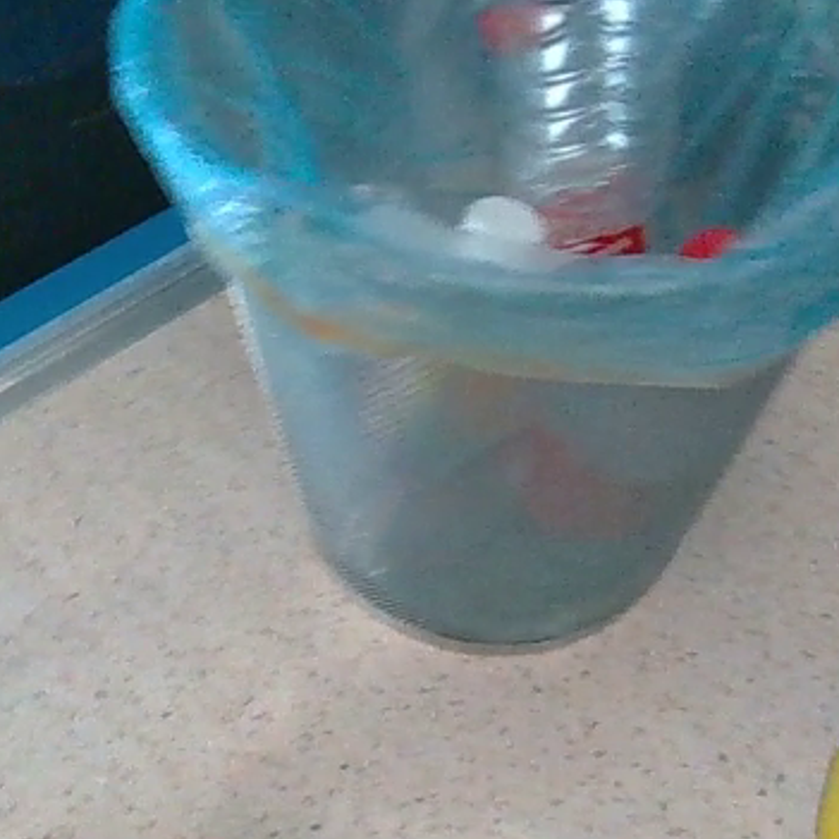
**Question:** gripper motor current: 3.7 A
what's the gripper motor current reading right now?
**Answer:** the gripper motor current is 3.7 A.

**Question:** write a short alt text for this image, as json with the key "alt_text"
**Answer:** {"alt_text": "a see-through bin with a blue plastic liner on a speckled surface"}

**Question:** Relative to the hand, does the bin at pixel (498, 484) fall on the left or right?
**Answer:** right

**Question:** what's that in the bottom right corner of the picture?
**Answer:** it's the edge of something yellow and curved, mostly cut off by the frame.

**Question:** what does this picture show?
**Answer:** a translucent bin lined with a blue plastic bag sits on a speckled beige surface, with a clear ribbed plastic item and some red and white things inside.

